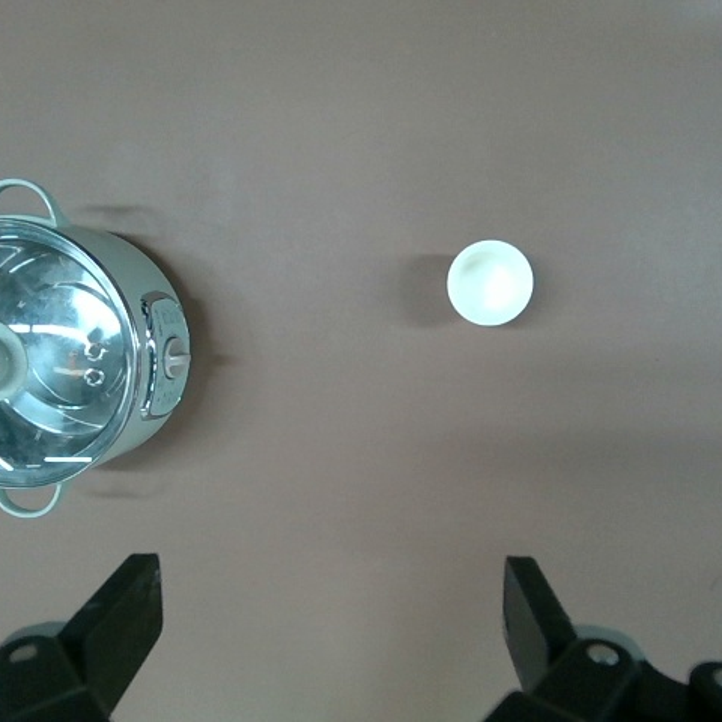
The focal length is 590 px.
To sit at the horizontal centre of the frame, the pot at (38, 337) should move right.
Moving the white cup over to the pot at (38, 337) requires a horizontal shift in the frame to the left.
